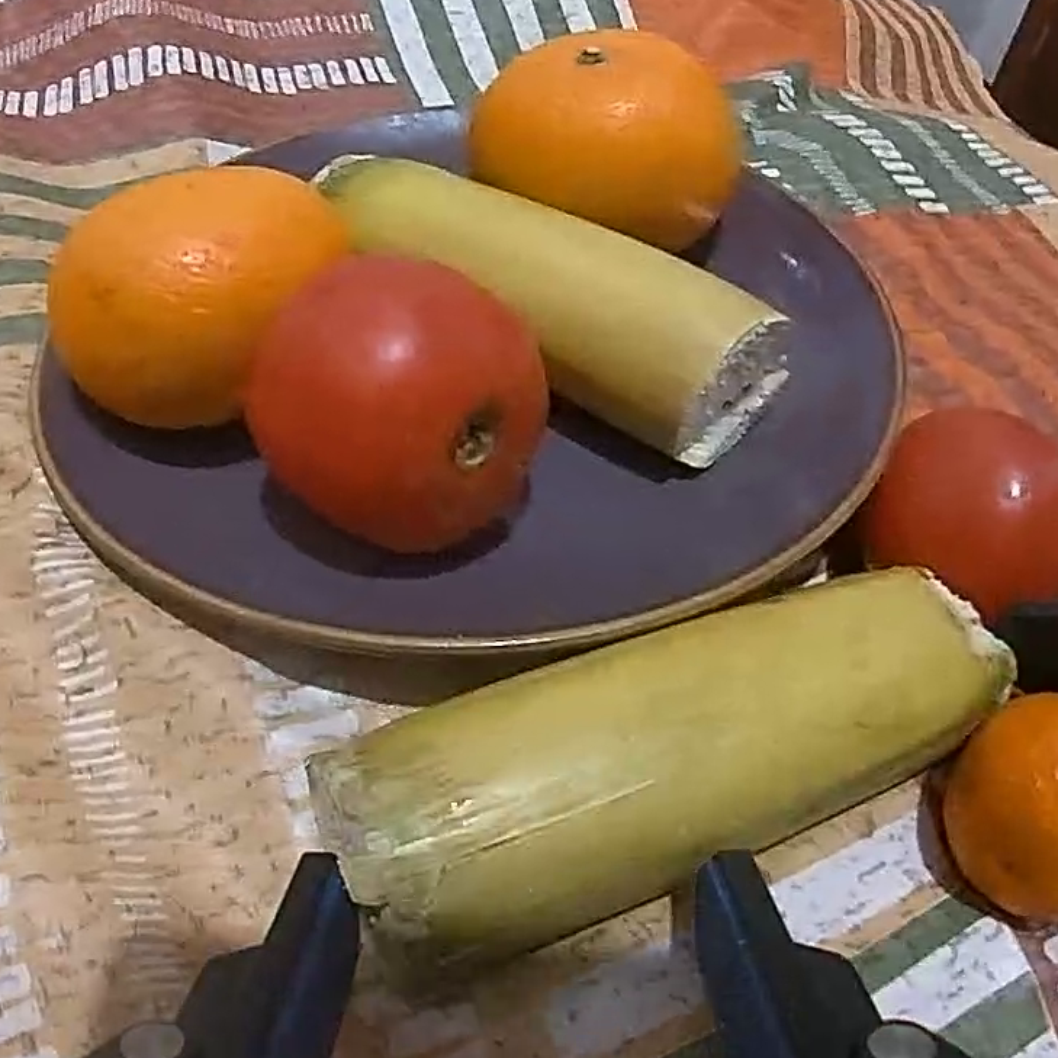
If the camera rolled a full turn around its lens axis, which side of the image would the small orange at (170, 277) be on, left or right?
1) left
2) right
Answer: 1) left
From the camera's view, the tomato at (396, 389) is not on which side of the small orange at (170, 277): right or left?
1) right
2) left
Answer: 2) left
